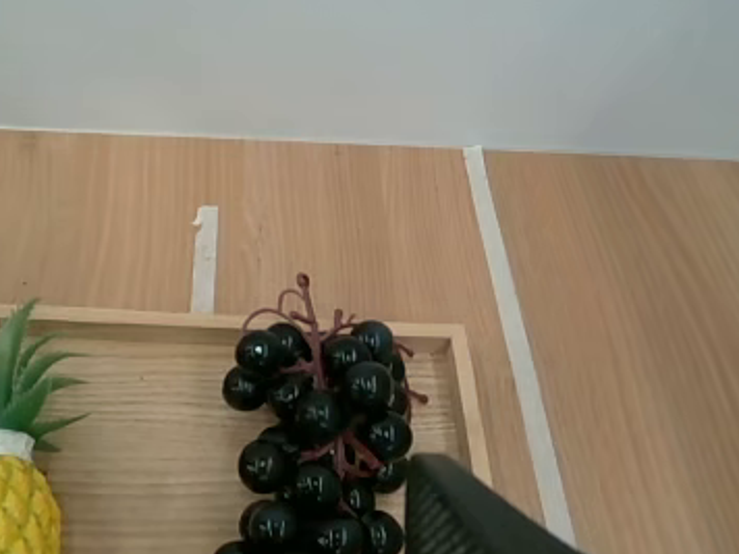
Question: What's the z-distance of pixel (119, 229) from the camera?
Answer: 43.7cm

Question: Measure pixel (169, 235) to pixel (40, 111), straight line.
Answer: 11.8cm

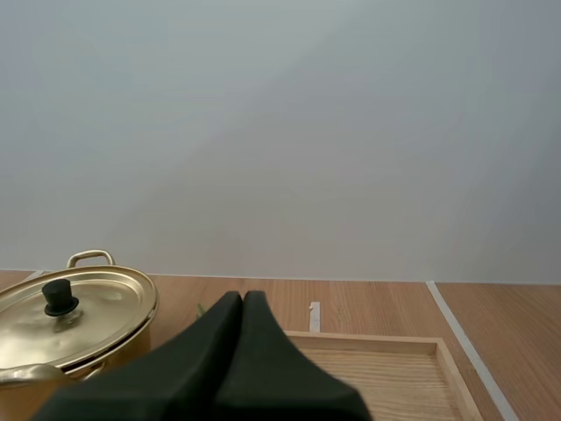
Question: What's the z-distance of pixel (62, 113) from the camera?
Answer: 45.6cm

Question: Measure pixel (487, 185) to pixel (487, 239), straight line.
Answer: 7.8cm

